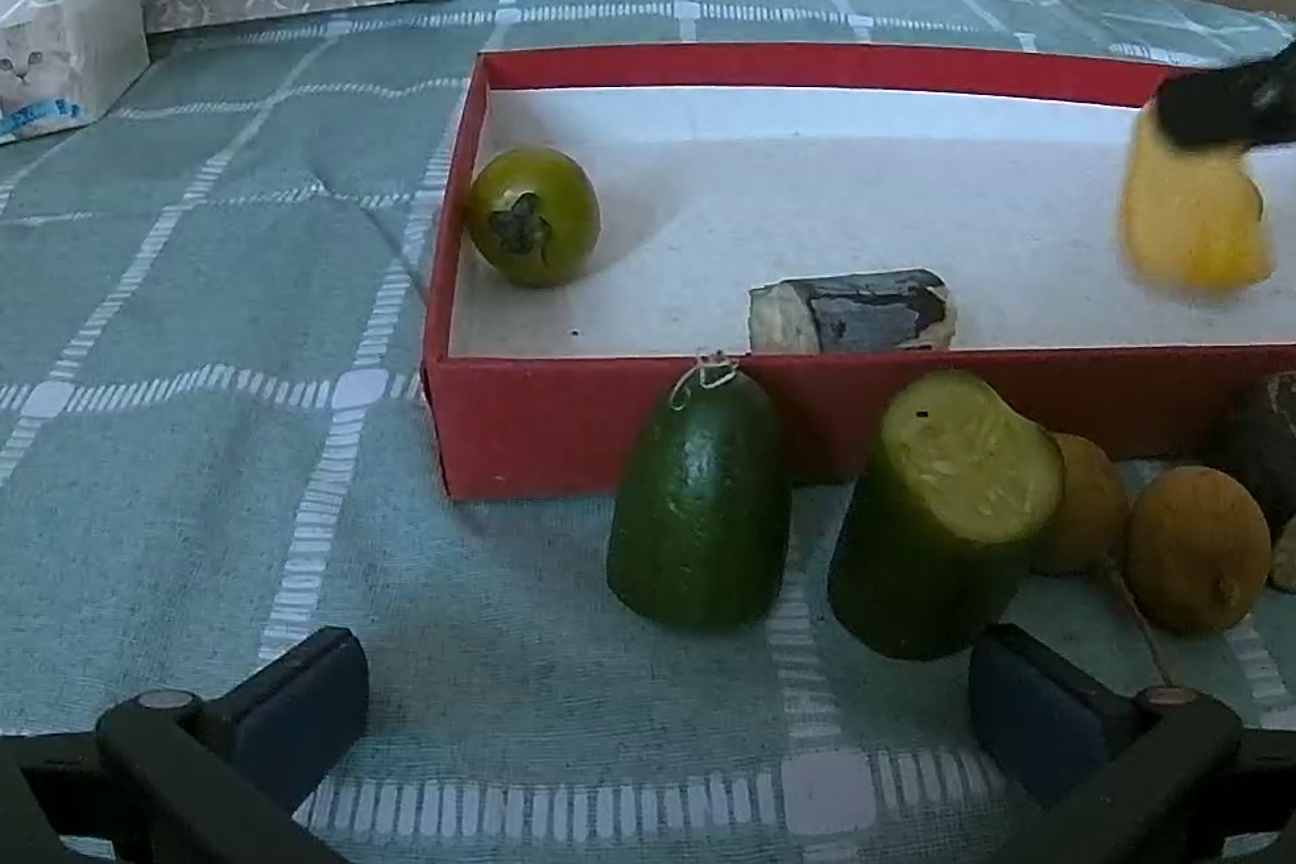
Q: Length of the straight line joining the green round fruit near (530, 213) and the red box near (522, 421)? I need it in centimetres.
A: 7.5
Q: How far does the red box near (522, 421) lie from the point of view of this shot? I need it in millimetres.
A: 181
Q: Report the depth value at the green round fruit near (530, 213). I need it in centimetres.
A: 23.7
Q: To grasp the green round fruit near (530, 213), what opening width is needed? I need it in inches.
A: 1.4
